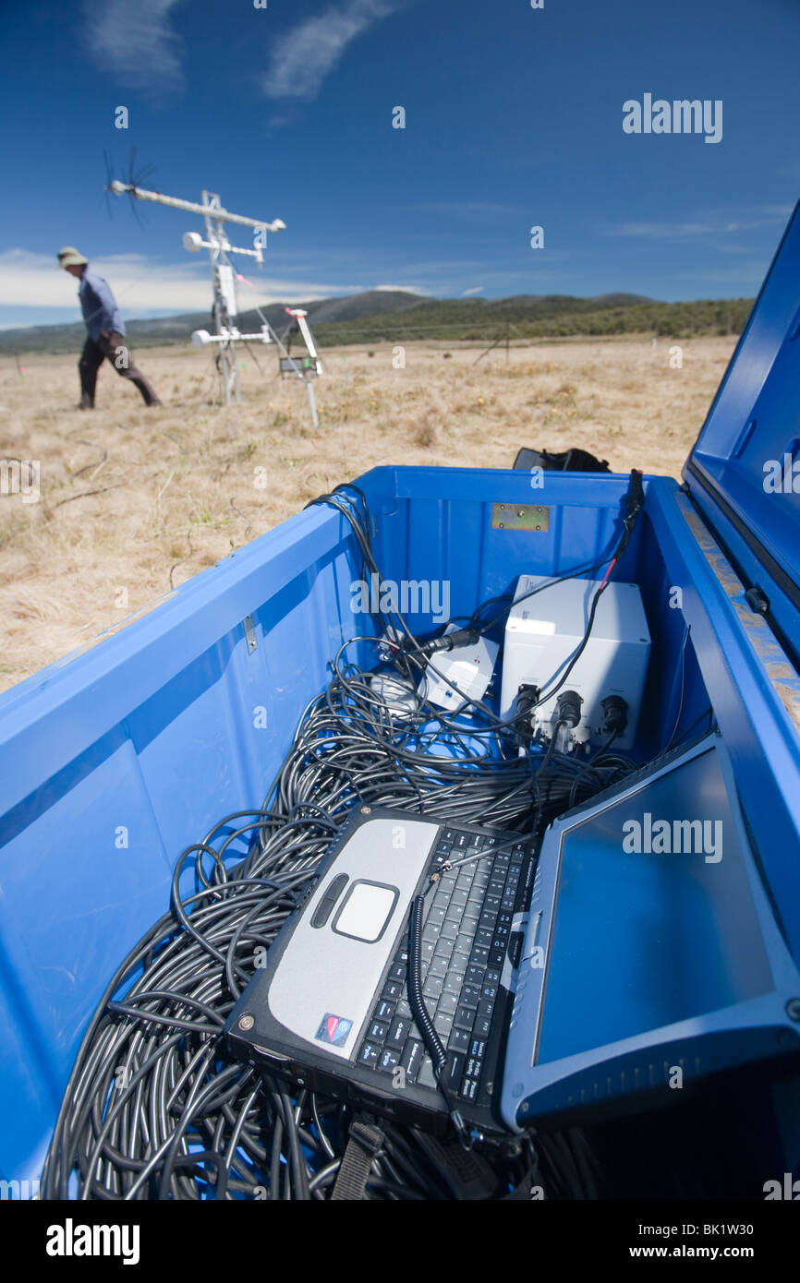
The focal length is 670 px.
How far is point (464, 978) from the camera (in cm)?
111.8
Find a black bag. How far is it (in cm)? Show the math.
Location: (560, 461)
Edges: (515, 458), (608, 463)
Size in the image = √((608 − 515)² + (463 − 458)²) = 93 px
True size ≈ 32.7 cm
Depth = focal length × true size ÷ size in the image = 670 × 32.7 ÷ 93 = 235.6 cm
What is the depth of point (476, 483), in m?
2.063
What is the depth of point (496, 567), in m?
2.177
